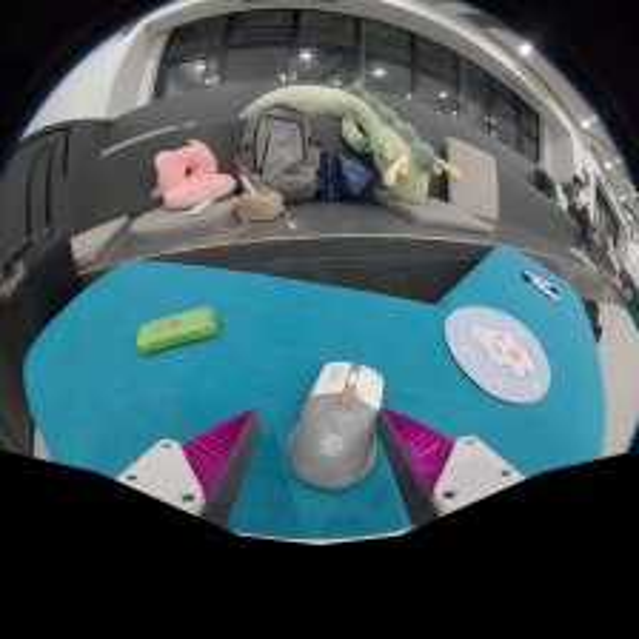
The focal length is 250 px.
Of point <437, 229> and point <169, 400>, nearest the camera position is point <169, 400>.
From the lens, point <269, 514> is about 13.8 centimetres away.
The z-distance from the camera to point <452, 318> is 33.8 centimetres.
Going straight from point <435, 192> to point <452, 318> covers 120.5 centimetres.
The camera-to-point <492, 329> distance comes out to 31.7 centimetres.
